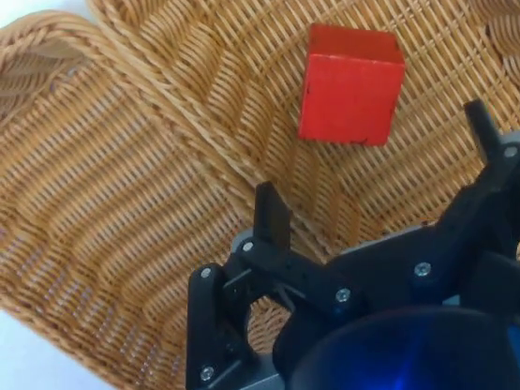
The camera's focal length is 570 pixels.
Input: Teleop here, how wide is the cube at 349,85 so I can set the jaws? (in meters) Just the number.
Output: 0.052
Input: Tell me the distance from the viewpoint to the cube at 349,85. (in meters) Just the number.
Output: 0.303
